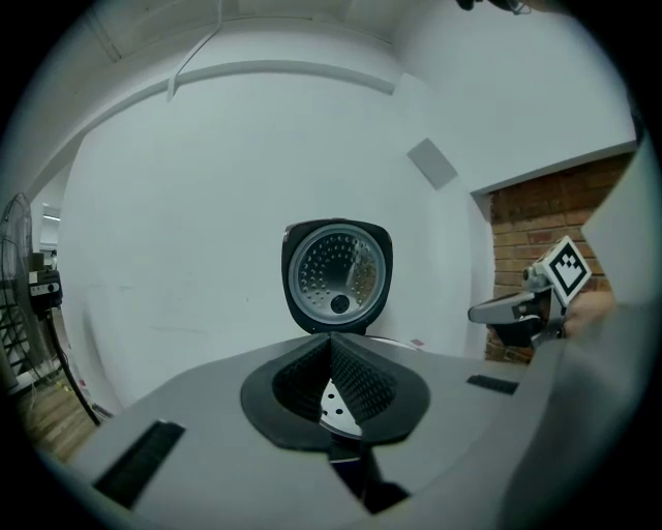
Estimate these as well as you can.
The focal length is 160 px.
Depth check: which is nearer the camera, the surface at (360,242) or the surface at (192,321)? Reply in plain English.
The surface at (360,242) is closest.
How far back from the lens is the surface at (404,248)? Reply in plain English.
That's 0.606 m.
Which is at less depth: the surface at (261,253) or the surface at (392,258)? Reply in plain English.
The surface at (392,258).
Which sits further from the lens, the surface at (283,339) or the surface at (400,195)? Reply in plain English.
The surface at (400,195) is the more distant one.
